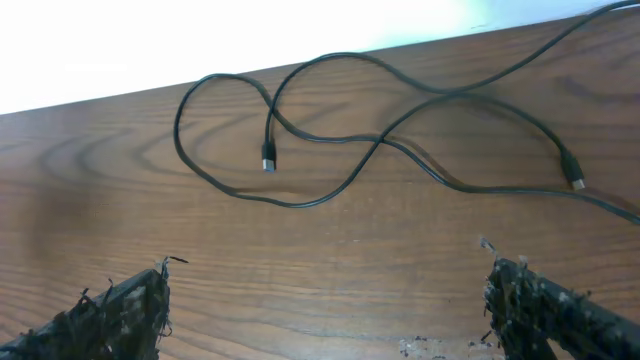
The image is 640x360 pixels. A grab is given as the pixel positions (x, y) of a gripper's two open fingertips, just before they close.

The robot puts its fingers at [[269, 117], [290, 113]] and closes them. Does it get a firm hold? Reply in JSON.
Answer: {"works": false, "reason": "misses"}

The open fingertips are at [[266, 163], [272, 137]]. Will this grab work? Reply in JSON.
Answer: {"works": false, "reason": "too_narrow"}

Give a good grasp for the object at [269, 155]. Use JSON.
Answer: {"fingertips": [[257, 152], [281, 147]]}

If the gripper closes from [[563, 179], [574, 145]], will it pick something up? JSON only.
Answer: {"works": false, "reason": "slips"}

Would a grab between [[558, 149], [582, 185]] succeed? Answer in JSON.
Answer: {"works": false, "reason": "slips"}

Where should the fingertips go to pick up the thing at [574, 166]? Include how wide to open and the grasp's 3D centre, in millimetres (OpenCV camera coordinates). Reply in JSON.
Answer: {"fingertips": [[547, 165], [591, 159]], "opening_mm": 33, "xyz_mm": [218, -14, 278]}

